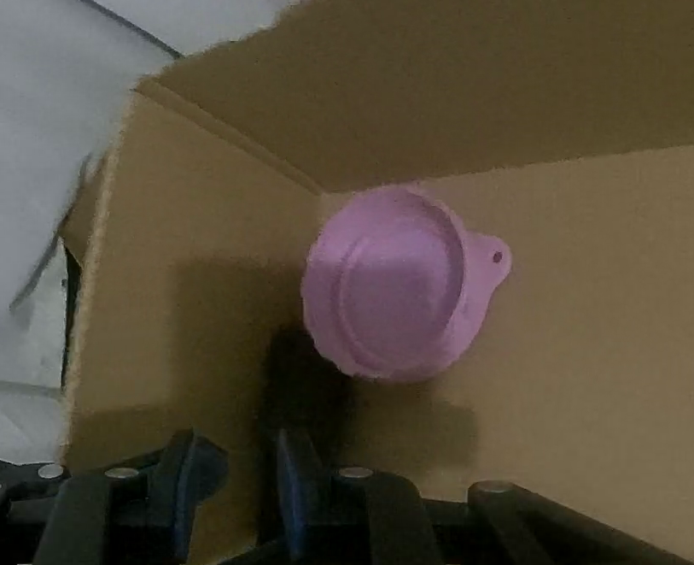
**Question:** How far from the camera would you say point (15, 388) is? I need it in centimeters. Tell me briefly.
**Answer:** Estimated at 106.5 cm.

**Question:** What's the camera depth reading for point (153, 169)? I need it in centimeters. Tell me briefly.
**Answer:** Around 21.3 cm.

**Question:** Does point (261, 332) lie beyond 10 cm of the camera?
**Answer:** yes

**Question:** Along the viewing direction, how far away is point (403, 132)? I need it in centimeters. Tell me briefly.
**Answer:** Depth: 22.7 cm.

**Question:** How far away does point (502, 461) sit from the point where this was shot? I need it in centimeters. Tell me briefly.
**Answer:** 21.5 cm or so.

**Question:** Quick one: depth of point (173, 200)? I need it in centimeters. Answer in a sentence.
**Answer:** I'd estimate 22.0 cm.

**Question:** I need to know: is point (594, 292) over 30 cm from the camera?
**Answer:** no

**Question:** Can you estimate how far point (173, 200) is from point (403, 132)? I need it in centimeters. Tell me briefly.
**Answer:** approx 8.6 cm

